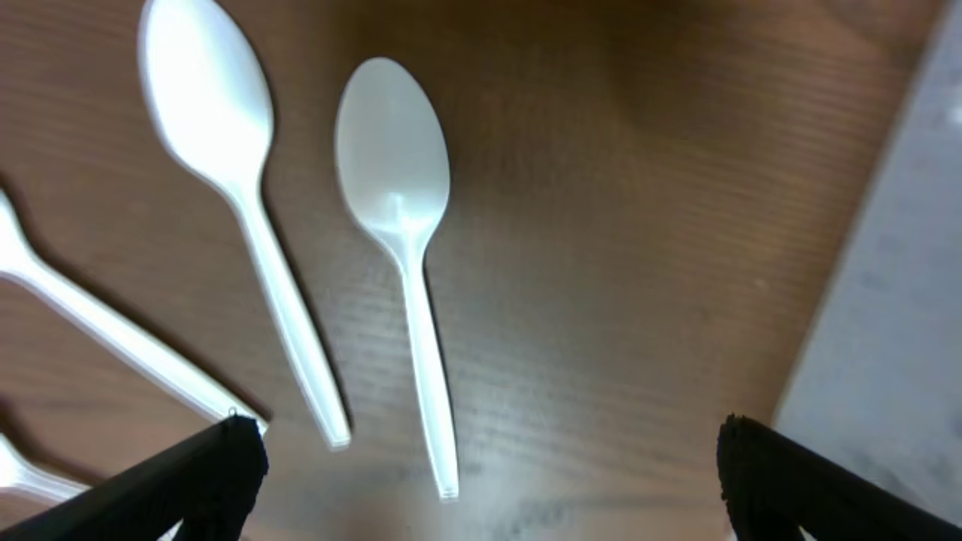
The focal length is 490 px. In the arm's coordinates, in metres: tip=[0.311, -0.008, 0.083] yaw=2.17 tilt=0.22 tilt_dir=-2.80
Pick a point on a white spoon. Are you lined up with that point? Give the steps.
White spoon: at (114, 331)
Where the gripper would land: (468, 301)
Error right in the picture ≈ -0.133 m
Error up in the picture ≈ -0.011 m
Picture right, in the arm's axes = (cos(yaw), sin(yaw)) = (cos(2.17), sin(2.17)) = (-0.564, 0.826)
Picture up, in the arm's axes = (-sin(yaw), cos(yaw)) = (-0.826, -0.564)
Move = error right * picture right + error up * picture up = -0.133 * (-0.564, 0.826) + (-0.011) * (-0.826, -0.564) = (0.084, -0.104) m
Target = tip + move = (0.311, -0.008) + (0.084, -0.104) = (0.395, -0.112) m
Distance to move = sqrt(0.084^2 + (-0.104)^2) = 0.134 m
Lined up (within 0.02 m)? 0.134 >= 0.02, so no
